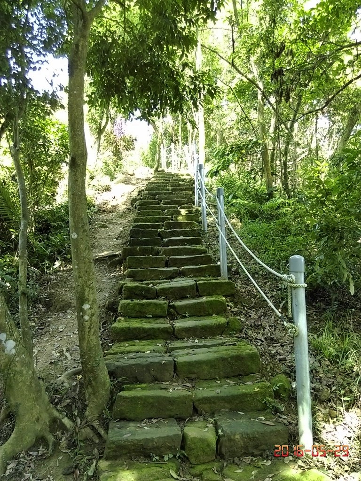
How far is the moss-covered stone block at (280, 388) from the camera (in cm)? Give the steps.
Edge pixels: (280, 374), (281, 400)
True size ≈ 22.5 cm
Size in pixels = sqrt((281 - 280)^2 + (400 - 374)^2) = 26 px
Focal length ≈ 310 px
Depth = focal length * true size / size in pixels = 310 * 22.5 / 26 = 268.3 cm
